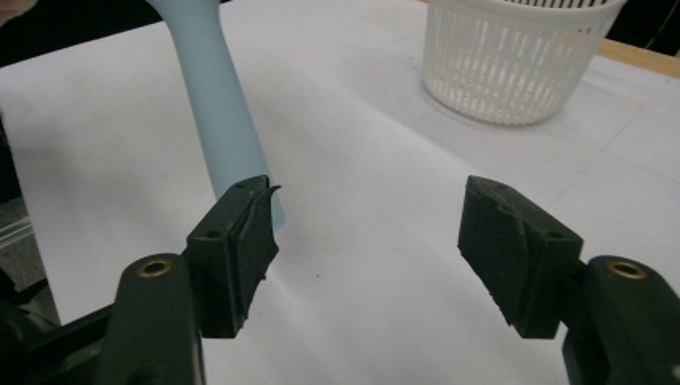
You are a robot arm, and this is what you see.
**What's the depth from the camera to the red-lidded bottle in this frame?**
not in frame

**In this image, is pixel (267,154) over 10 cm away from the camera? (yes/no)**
yes

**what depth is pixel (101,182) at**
26.0 cm

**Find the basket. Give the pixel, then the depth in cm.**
(512,64), 23.9 cm

